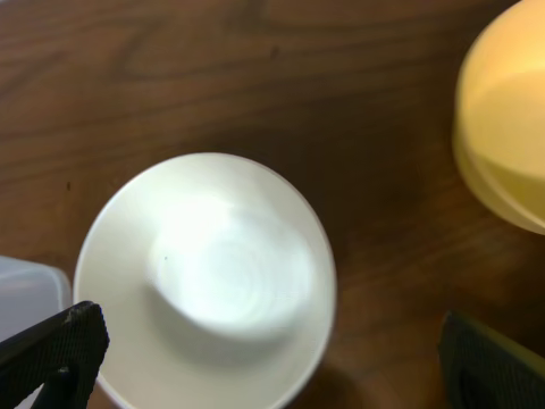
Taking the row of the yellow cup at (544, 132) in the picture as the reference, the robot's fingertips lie below it.
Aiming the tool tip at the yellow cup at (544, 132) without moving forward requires 0.146 m right and 0.025 m up.
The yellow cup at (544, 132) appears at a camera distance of 0.193 m.
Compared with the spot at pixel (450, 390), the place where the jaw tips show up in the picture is higher.
